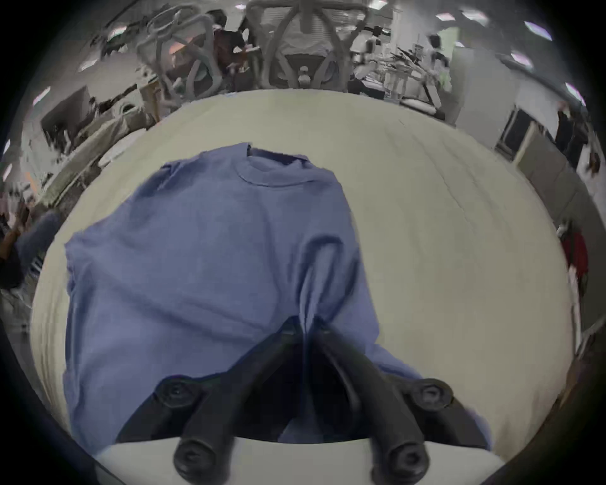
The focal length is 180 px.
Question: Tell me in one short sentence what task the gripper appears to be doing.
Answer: The gripper appears to be grasping a garment to fold or arrange it on the table.

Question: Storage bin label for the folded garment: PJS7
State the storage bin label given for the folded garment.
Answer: The storage bin label for the folded garment is PJS7.

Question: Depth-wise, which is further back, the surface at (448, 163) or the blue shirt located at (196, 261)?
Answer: The surface at (448, 163)

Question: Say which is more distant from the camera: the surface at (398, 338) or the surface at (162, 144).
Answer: The surface at (162, 144)

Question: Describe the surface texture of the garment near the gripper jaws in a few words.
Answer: Bunched fabric with creases and folds

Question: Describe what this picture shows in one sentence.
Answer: A wide-angle wrist camera view shows a dark gripper holding part of a blue shirt on a pale table, with office chairs and a cluttered room in the background.

